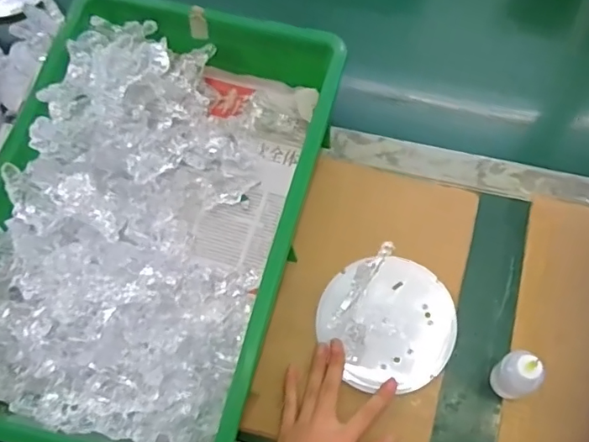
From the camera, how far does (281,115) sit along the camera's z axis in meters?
0.585

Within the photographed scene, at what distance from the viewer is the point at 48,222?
48.5 centimetres

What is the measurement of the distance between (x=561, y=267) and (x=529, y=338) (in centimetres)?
8.2

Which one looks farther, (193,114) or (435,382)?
(193,114)

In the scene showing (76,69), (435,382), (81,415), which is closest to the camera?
(81,415)

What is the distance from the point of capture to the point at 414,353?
1.576ft

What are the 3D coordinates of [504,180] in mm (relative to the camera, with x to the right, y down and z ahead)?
(221, -42, 538)

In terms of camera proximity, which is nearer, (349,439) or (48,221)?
(349,439)

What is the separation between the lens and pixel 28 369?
17.99 inches

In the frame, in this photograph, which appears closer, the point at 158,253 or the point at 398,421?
the point at 398,421

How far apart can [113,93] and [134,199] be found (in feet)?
0.337

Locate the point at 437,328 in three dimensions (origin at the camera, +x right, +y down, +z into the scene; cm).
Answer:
(13.7, 10.3, 48.6)

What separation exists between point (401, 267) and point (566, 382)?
18.8cm

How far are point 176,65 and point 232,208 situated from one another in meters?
0.162

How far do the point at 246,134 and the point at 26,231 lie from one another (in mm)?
223

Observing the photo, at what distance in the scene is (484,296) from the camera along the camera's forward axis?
496mm

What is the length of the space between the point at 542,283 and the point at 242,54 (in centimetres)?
38.1

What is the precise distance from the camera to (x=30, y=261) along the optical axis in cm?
48.4

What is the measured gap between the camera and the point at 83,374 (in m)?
0.440

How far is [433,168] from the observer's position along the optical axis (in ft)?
1.855

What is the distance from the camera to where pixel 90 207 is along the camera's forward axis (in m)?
0.491

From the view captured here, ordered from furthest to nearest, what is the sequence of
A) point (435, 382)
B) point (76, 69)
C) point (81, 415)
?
point (76, 69)
point (435, 382)
point (81, 415)

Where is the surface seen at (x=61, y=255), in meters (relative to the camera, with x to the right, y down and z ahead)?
(-0.199, 0.032, 0.482)
